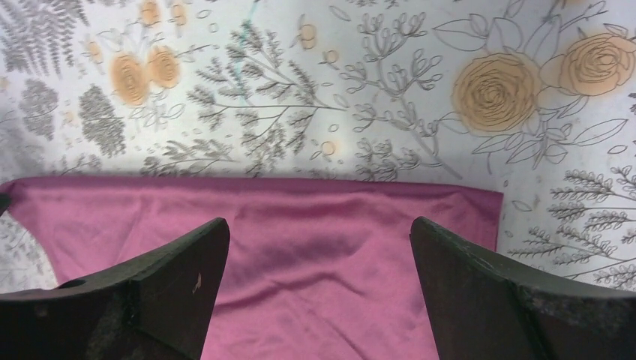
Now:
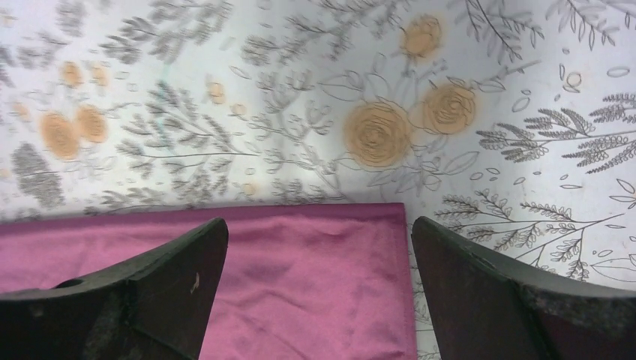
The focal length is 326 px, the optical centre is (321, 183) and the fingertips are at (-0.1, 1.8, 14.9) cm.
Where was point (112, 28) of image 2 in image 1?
out of view
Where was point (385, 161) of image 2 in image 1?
[499, 125]
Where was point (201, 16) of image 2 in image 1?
out of view
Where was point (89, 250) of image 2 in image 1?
[143, 211]
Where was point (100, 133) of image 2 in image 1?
[172, 78]
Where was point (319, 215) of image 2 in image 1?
[402, 194]
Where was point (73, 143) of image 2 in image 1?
[141, 88]
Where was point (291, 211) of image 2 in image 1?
[371, 188]
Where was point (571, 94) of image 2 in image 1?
out of view
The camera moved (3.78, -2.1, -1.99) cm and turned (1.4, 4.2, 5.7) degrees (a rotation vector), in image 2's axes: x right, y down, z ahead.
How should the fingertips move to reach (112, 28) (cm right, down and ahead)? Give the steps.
Same point in image 1: out of view, so can't triangulate
Depth ≈ 21.7 cm
Right of the camera ≈ -14.1 cm
Down from the camera ≈ -10.5 cm
Offset = (right, down, depth) - fingertips = (-14.1, -10.5, 21.7) - (-0.1, 1.8, 14.9) = (-14.0, -12.3, 6.8) cm
Between the fingers? no
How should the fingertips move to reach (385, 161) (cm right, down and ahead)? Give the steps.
Same point in image 1: (499, 125)
Lens distortion: small
Corrected for the turn = (499, 125) rotated by (-1.4, -4.2, -5.7) degrees = (463, 120)
Parallax in x = 463 - 385 = 78 px
Pixels from centre = 463 - 321 = 142 px
Depth = (focal length × move right - pixels from centre × move ahead) / parallax = (326 × 3.78 - 142 × (-1.99)) / 78 = (1232.28 - (-282.58)) / 78 = 1514.86 / 78 = 19.4 cm
Right of the camera = (x - centre x) × depth / focal length = (385 - 321) × 19.4 / 326 = 3.8 cm
Down from the camera = (y - centre y) × depth / focal length = (161 - 183) × 19.4 / 326 = -1.3 cm
Offset = (right, down, depth) - fingertips = (3.8, -1.3, 19.4) - (-0.1, 1.8, 14.9) = (3.9, -3.1, 4.5) cm
Between the fingers? no
